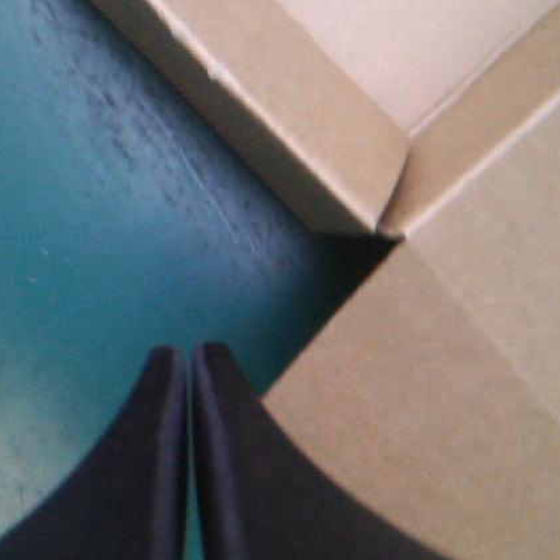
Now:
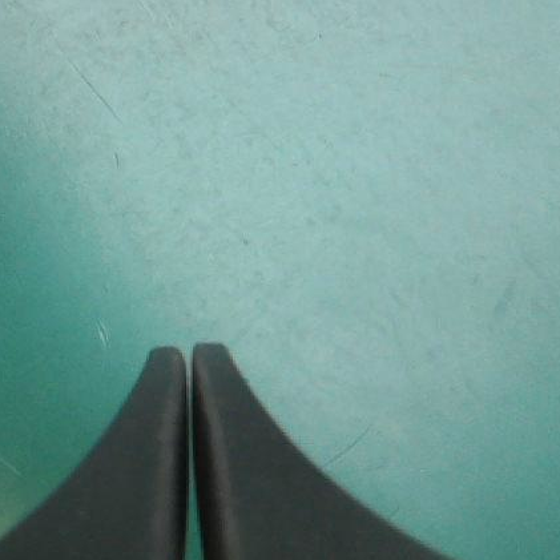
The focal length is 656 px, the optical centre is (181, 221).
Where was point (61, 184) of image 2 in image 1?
hidden
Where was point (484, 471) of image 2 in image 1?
out of view
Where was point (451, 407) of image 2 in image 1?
out of view
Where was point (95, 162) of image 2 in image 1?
hidden
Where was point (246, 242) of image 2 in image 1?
hidden
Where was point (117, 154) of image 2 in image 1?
hidden
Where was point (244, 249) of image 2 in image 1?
hidden
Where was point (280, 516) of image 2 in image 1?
on the gripper
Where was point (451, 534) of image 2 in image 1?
out of view
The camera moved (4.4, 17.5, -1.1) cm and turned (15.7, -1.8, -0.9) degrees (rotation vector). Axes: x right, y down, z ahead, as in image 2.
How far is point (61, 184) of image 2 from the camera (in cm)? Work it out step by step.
Match in image 1: hidden, so can't triangulate
Depth: about 25.9 cm
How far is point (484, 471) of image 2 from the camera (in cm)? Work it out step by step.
Match in image 1: out of view, so can't triangulate
Depth: about 21.5 cm
